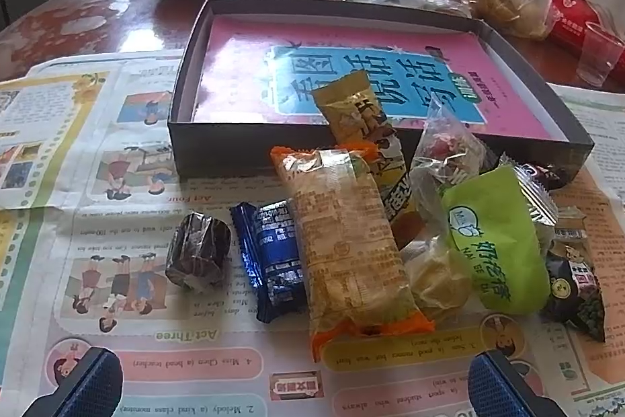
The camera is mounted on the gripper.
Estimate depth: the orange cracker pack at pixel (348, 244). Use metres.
0.164 m.
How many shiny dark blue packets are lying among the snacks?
One
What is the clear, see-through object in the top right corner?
A plastic cup
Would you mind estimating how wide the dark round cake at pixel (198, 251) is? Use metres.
Close to 0.029 m.
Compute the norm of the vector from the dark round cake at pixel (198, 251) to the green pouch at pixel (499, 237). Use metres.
About 0.133 m apart.
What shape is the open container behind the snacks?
Rectangular
